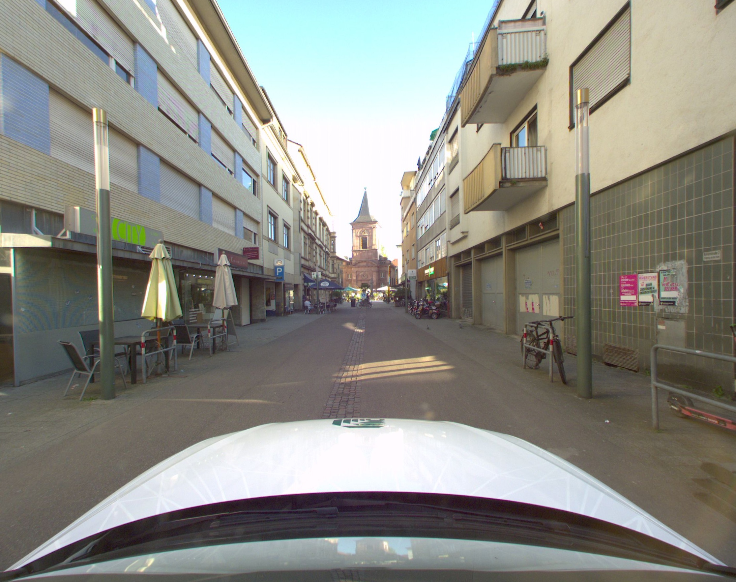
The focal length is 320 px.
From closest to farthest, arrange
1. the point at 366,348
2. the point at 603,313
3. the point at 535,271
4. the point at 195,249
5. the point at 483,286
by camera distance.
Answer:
1. the point at 603,313
2. the point at 366,348
3. the point at 535,271
4. the point at 195,249
5. the point at 483,286

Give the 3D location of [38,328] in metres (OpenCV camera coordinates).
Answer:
(-6.25, 0.70, 5.78)

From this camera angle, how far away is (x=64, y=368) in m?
6.28

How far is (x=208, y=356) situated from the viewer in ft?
26.0

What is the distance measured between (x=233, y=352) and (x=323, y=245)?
40.5m

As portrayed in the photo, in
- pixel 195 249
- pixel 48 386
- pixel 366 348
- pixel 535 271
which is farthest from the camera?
pixel 195 249

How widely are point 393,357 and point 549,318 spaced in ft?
11.6

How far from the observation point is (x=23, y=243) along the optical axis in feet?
17.6

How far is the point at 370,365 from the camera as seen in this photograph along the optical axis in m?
7.07

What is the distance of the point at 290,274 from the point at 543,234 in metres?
20.6

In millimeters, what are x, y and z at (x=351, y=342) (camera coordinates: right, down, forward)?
(-580, 1763, 11086)

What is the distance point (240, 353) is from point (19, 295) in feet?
14.6

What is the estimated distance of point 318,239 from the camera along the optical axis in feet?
141

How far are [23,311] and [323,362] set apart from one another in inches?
222

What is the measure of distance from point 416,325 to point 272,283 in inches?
490

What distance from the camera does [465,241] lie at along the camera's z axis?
53.8 feet

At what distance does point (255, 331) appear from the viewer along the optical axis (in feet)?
44.5

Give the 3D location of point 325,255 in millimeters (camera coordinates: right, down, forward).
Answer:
(-6724, -5519, 50053)

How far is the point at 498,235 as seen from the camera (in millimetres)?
12596

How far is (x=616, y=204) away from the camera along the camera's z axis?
6.70 meters

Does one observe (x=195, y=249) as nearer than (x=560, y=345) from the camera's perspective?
No

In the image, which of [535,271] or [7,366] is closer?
[7,366]
